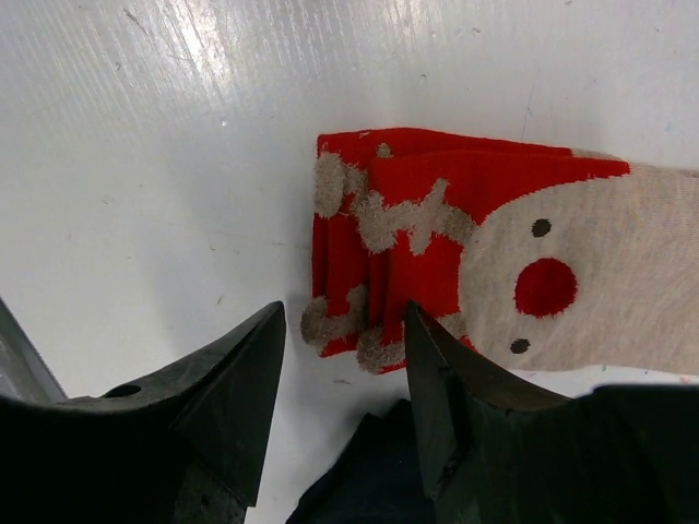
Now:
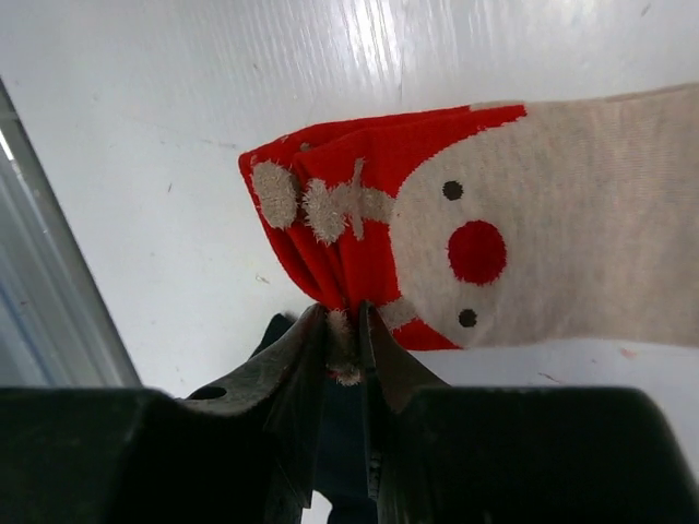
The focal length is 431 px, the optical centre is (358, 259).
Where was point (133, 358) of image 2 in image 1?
hidden
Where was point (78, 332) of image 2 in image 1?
hidden
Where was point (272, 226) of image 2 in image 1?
moved
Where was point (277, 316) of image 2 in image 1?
[364, 416]
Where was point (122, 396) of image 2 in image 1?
on the gripper
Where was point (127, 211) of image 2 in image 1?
[149, 332]
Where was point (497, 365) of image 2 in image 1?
hidden
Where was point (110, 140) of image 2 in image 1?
[129, 251]
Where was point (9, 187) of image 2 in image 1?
out of view
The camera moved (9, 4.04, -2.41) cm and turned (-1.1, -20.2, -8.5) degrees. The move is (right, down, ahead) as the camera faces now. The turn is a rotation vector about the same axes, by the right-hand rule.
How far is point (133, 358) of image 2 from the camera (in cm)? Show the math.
Match in image 1: hidden, so can't triangulate
Depth by eye ~ 24.7 cm
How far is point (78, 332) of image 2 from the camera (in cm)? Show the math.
Match in image 1: hidden, so can't triangulate
Depth by eye ~ 25.3 cm
